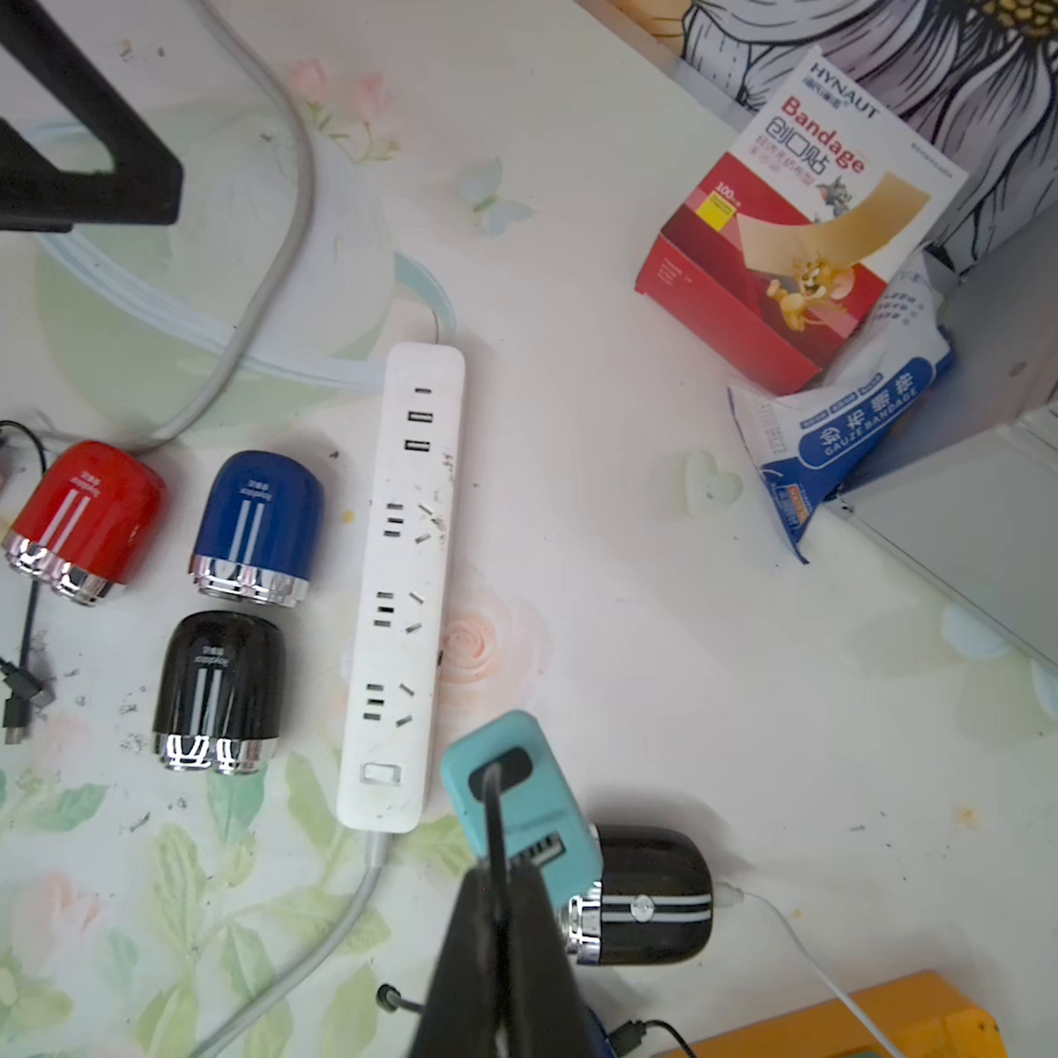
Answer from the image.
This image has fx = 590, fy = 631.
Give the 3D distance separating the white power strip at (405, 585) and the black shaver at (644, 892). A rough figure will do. 7 in
